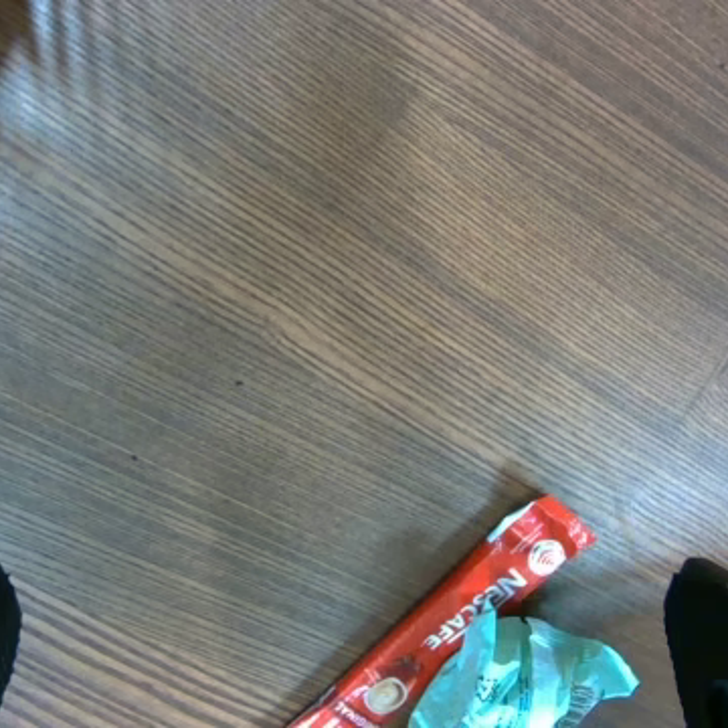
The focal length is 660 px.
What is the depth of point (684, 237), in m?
0.250
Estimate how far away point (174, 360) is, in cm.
23.0
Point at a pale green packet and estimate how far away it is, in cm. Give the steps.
Location: (526, 678)
Edge pixels: (441, 670), (629, 670)
Size in pixels = 629 − 441 = 188 px
Real size ≈ 6.9 cm
Depth = focal length × real size / size in pixels = 660 × 6.9 / 188 = 24.2 cm
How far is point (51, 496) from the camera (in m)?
0.232
